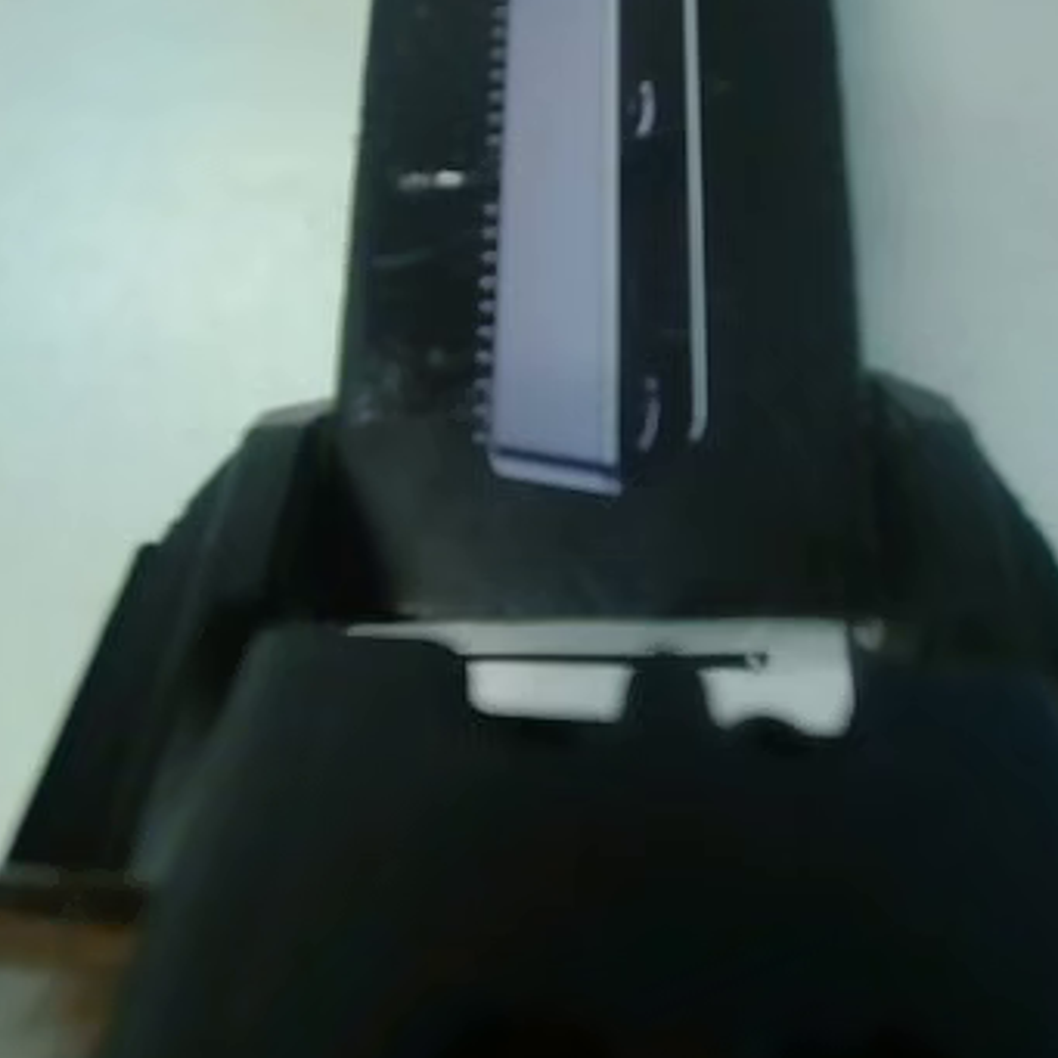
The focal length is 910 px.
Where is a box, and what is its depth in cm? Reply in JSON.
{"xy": [600, 398], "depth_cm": 9.9}
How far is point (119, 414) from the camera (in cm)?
16.1
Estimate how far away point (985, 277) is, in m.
0.15
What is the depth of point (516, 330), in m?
0.10
